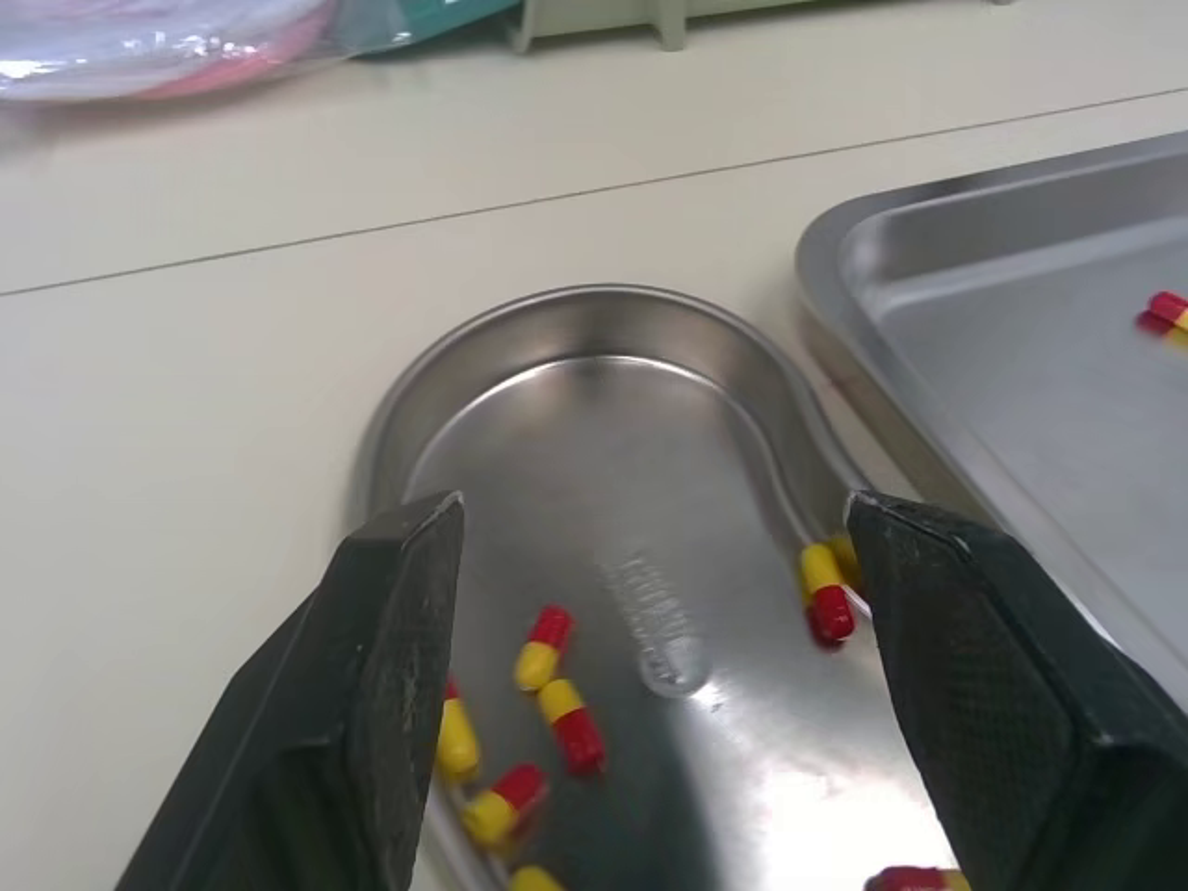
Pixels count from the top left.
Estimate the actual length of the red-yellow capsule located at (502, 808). About 1.7 cm
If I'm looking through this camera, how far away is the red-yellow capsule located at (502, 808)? About 13.3 cm
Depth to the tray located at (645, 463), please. About 18.7 cm
